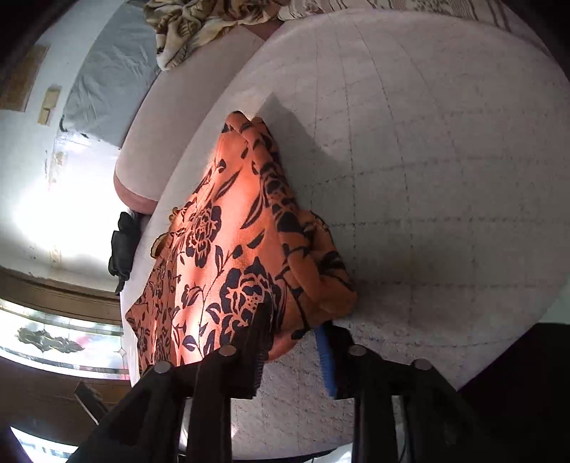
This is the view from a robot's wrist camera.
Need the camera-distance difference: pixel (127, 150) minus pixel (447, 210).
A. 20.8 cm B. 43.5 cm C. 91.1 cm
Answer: B. 43.5 cm
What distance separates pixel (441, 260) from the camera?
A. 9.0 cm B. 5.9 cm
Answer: A. 9.0 cm
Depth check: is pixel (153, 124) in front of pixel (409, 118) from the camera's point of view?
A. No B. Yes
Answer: A. No
